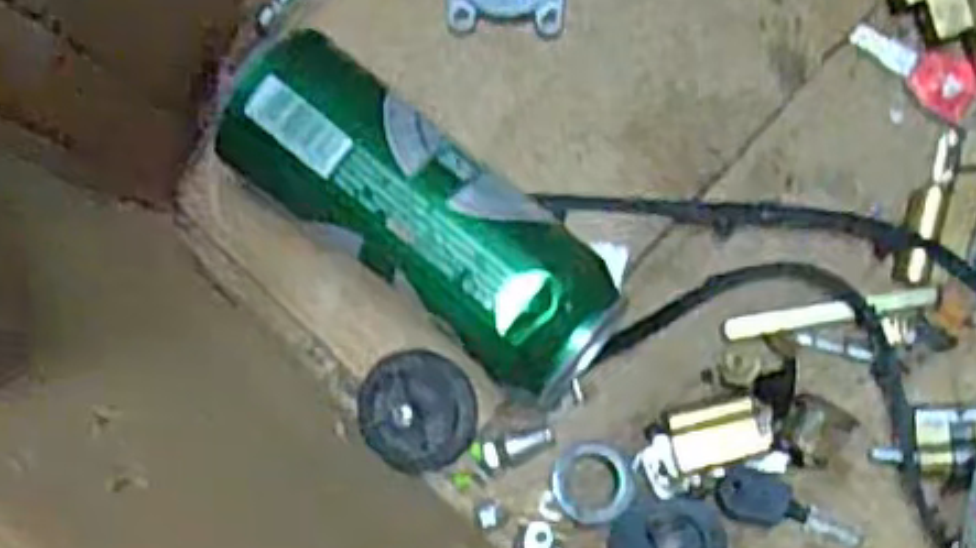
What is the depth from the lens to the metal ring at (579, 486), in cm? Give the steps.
Opposite edges: (549, 485), (636, 485)
Physical span across the view ≈ 3.7 cm
Span in the image = 636 - 549 = 87 px
Focal length ≈ 1240 px
Distance = focal length × physical span / span in the image = 1240 × 3.7 / 87 = 52.7 cm
